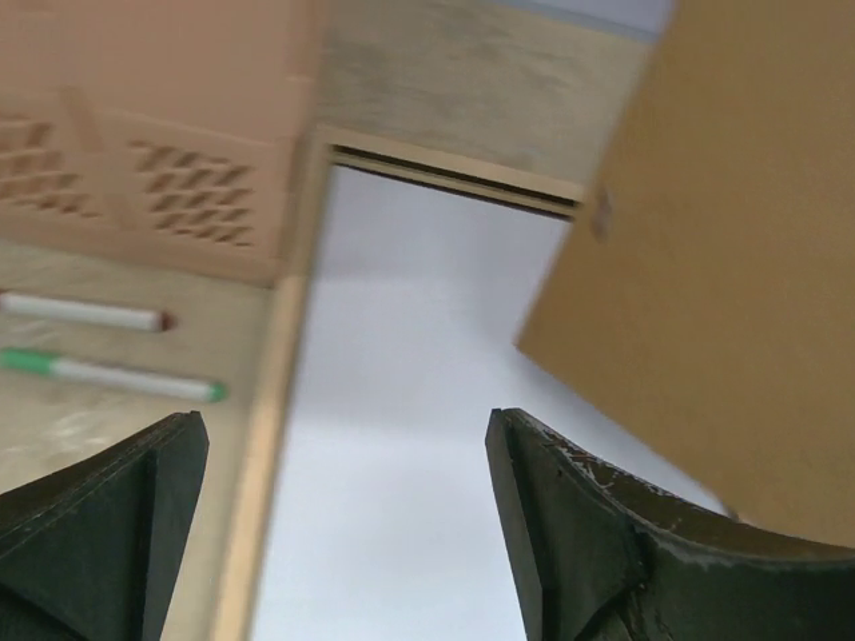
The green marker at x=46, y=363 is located 247 millimeters from the end effector's fingertips.
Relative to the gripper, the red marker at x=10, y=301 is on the left.
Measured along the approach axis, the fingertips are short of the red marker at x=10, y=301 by 148 millimeters.
